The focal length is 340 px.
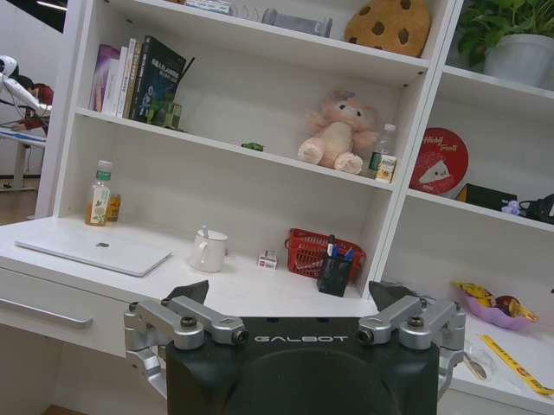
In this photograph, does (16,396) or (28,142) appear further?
(28,142)

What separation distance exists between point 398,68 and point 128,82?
811 mm

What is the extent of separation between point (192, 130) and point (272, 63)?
36.9 cm

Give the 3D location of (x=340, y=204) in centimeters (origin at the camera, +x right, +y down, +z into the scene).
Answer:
(24.4, -2.0, 122.2)

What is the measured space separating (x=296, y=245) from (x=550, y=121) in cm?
92.7

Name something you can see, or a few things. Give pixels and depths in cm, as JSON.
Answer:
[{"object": "laptop", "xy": [96, 251], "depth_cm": 82.6}]

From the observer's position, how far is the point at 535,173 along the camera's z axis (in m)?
1.158

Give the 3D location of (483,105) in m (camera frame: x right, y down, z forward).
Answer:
(0.697, -0.345, 1.111)

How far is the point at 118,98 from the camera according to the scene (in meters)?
1.044

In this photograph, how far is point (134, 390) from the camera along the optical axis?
4.263ft

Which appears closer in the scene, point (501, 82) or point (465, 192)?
point (501, 82)

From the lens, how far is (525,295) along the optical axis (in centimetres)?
121.0

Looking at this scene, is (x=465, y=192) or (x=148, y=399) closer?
(x=465, y=192)

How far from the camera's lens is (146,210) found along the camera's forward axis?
1275mm

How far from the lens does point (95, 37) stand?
1010 mm

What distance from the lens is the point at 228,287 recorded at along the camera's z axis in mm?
848

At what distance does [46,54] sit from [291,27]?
5014mm

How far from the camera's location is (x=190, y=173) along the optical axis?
1246 mm
